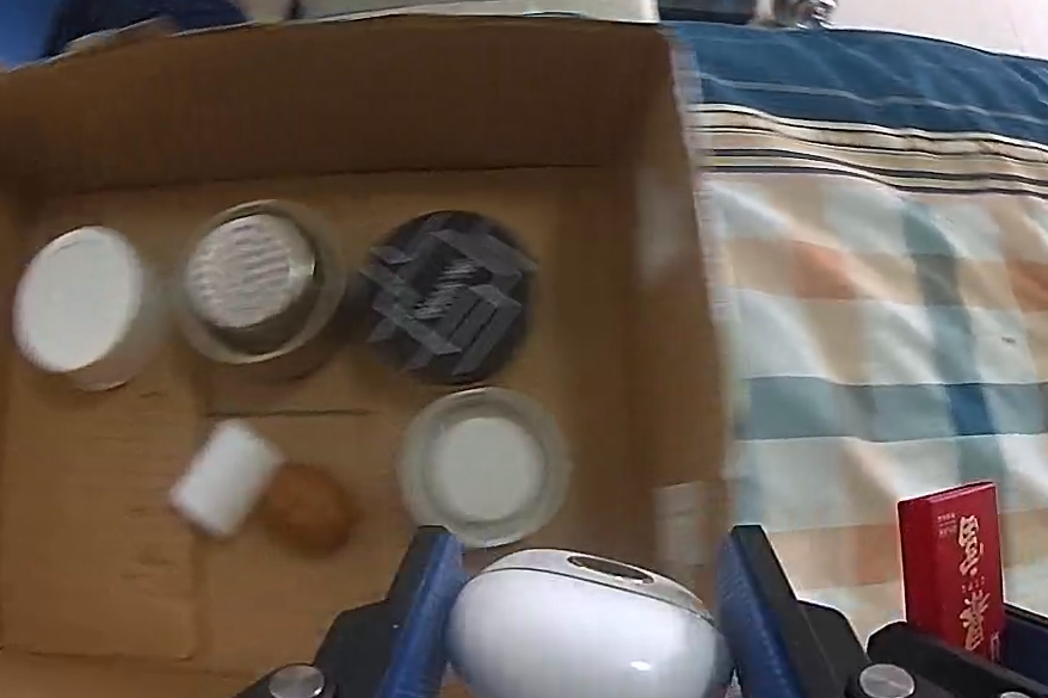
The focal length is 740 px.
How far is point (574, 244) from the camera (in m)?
0.346
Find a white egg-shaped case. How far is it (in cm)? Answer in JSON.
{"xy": [587, 658], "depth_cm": 9.5}
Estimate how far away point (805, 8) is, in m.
1.254
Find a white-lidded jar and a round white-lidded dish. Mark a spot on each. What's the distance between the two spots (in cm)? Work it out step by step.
White-lidded jar: pixel (82, 306), depth ~ 26.7 cm
Round white-lidded dish: pixel (482, 473), depth ~ 28.9 cm
Gap in the image plane ~ 19.2 cm
Depth gap = 28.9 - 26.7 = 2.2 cm
Distance = sqrt(gap in the image plane**2 + depth gap**2) = sqrt(19.2**2 + 2.2**2) = 19.3 cm
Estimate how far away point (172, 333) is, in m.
0.309
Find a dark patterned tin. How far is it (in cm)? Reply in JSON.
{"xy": [447, 306], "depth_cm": 29.9}
